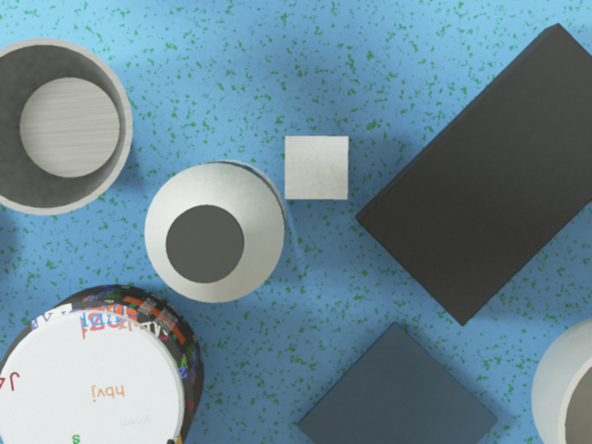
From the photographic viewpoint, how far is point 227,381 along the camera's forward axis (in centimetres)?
102.2

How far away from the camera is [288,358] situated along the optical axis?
3.351 ft

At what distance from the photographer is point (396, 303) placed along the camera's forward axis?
3.347ft

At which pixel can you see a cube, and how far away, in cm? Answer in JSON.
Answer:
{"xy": [316, 167], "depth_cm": 98.7}

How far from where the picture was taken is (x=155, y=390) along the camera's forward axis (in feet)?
2.930

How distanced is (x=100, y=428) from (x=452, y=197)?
0.200 m

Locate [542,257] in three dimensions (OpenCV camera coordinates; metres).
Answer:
(0.123, 0.018, 1.019)

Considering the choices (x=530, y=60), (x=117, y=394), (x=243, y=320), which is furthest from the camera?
(x=243, y=320)

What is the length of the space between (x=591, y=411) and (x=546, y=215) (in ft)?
0.381

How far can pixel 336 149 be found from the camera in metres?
0.987

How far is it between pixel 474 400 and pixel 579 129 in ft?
0.488

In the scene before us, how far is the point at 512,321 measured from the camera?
3.348ft

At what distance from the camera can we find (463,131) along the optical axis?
96.0 cm

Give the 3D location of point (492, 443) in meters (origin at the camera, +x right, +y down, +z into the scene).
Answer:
(0.098, 0.111, 1.023)

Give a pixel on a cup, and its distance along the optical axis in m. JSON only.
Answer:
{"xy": [59, 126], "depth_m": 1.013}

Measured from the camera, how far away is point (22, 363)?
2.928 ft

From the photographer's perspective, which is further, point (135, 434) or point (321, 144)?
point (321, 144)

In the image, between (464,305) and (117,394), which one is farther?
(464,305)

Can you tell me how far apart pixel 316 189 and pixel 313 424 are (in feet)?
0.388
